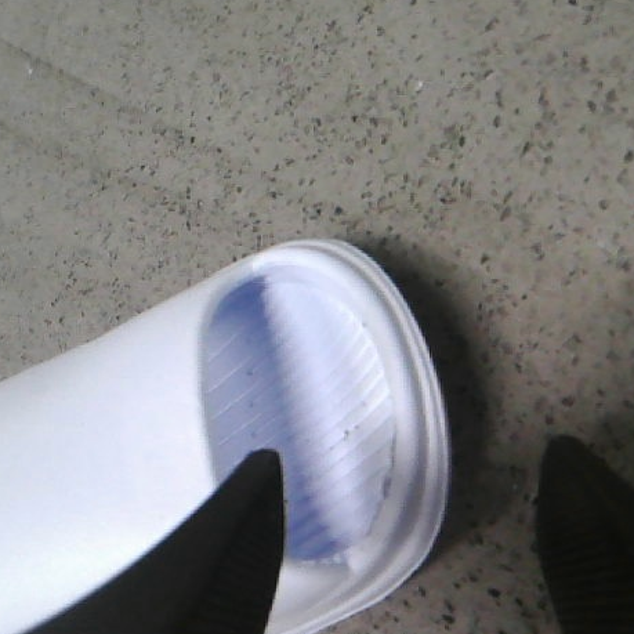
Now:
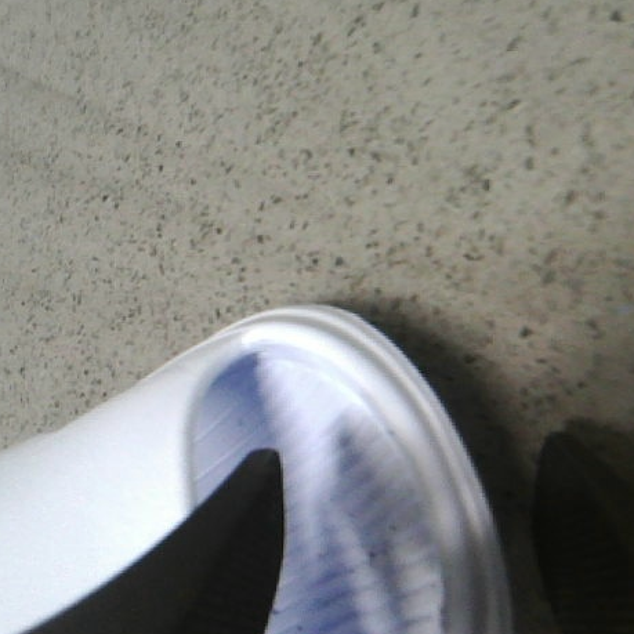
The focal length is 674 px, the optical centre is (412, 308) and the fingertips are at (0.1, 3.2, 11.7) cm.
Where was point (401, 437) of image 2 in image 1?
[380, 341]
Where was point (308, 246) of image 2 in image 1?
[313, 199]
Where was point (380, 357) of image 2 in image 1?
[369, 276]
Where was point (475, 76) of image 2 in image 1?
[458, 52]
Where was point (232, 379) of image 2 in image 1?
[242, 304]
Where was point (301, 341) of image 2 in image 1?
[302, 262]
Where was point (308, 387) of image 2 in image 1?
[306, 302]
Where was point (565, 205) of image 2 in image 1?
[522, 154]
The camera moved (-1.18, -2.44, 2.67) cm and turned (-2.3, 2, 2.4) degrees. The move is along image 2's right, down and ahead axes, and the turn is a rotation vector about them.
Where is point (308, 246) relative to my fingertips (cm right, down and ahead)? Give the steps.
In image 1: (313, 199)
Lens distortion: small
Corrected for the turn = (313, 199) rotated by (2.3, -2, -2.4) degrees = (283, 175)
Parallax in y = 175 − 246 = -71 px
Pixels from centre = 175 − 308 = -133 px
Depth = (focal length × move down − pixels from centre × move ahead) / parallax = (674 × (-2.44) − (-133) × 2.67) / (-71) = (-1644.56 − (-355.11)) / (-71) = -1289.45 / (-71) = 18.2 cm
Right of the camera = (x − centre x) × depth / focal length = (308 − 412) × 18.2 / 674 = -2.8 cm
Down from the camera = (y − centre y) × depth / focal length = (246 − 308) × 18.2 / 674 = -1.7 cm
From the fingertips = (right, down, depth) − fingertips = (-2.8, -1.7, 18.2) − (0.1, 3.2, 11.7) = (-2.9, -4.9, 6.5) cm
Between the fingers? no
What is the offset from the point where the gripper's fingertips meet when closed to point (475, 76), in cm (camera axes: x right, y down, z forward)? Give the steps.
In image 1: (458, 52)
Lens distortion: small
Corrected for the turn = (458, 52) rotated by (2.3, -2, -2.4) degrees = (423, 20)
Parallax in y = 20 − 76 = -56 px
Pixels from centre = 20 − 308 = -288 px
Depth = (focal length × move down − pixels from centre × move ahead) / parallax = (674 × (-2.44) − (-288) × 2.67) / (-56) = (-1644.56 − (-768.96)) / (-56) = -875.6 / (-56) = 15.6 cm
Right of the camera = (x − centre x) × depth / focal length = (475 − 412) × 15.6 / 674 = 1.5 cm
Down from the camera = (y − centre y) × depth / focal length = (76 − 308) × 15.6 / 674 = -5.4 cm
From the fingertips = (right, down, depth) − fingertips = (1.5, -5.4, 15.6) − (0.1, 3.2, 11.7) = (1.4, -8.6, 3.9) cm
Between the fingers? no
